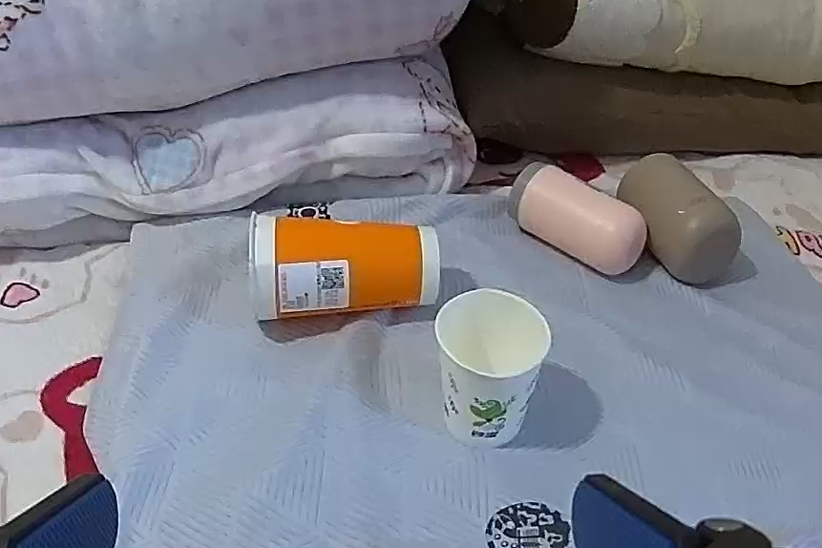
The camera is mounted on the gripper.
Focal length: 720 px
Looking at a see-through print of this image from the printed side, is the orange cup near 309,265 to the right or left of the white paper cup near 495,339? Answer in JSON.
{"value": "left"}
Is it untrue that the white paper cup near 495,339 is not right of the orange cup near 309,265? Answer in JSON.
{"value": "yes"}
